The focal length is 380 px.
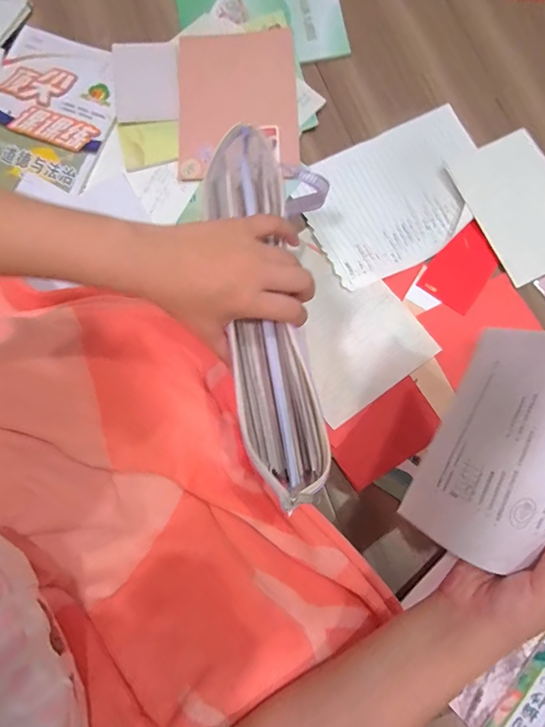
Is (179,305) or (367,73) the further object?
(367,73)

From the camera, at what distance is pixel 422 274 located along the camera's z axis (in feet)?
1.78

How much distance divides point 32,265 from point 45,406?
147mm

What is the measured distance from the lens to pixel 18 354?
379mm

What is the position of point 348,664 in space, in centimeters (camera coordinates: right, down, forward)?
(6.3, 24.7, 31.5)

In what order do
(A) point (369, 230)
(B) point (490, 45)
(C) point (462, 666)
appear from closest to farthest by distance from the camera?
1. (C) point (462, 666)
2. (A) point (369, 230)
3. (B) point (490, 45)

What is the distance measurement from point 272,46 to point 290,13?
0.06 metres

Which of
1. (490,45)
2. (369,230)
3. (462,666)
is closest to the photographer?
(462,666)

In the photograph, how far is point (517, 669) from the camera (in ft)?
1.47

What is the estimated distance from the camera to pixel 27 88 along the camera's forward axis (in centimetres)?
58.7

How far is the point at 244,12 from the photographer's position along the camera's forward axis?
61.9cm

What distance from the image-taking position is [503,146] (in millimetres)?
575

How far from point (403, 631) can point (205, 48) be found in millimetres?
812

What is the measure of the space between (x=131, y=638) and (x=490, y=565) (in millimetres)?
315

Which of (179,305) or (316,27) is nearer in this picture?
(179,305)

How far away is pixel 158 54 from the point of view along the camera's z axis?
0.59 m

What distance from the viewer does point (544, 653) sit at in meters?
0.45

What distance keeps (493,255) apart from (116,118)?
0.59 metres

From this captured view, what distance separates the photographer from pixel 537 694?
0.44 m

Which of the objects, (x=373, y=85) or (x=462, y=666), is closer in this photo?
(x=462, y=666)

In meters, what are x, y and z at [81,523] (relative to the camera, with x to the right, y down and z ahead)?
(-0.172, 0.143, 0.345)

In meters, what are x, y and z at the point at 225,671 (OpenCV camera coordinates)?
(-0.041, 0.266, 0.332)

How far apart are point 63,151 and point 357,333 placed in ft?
1.68
